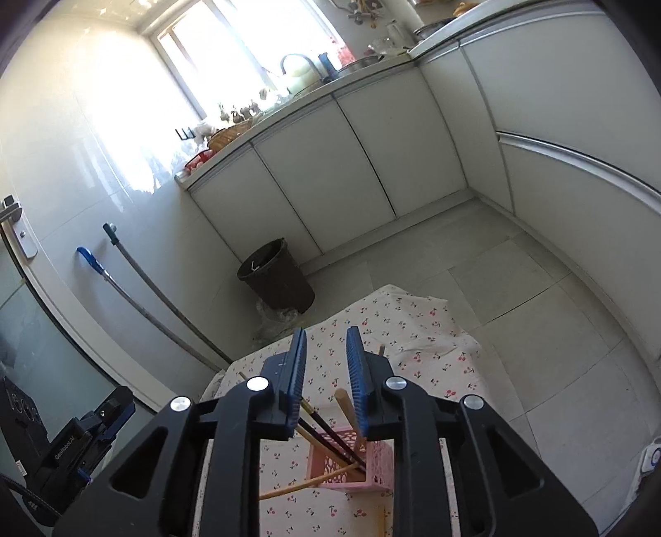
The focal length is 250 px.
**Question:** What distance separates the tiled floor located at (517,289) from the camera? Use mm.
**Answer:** 628

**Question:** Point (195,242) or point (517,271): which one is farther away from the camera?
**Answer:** point (195,242)

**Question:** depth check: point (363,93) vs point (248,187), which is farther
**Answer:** point (248,187)

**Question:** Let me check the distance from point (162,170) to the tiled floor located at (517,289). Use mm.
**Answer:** 1498

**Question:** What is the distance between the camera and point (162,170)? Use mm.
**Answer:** 949

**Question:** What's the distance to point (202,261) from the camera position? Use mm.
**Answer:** 1021

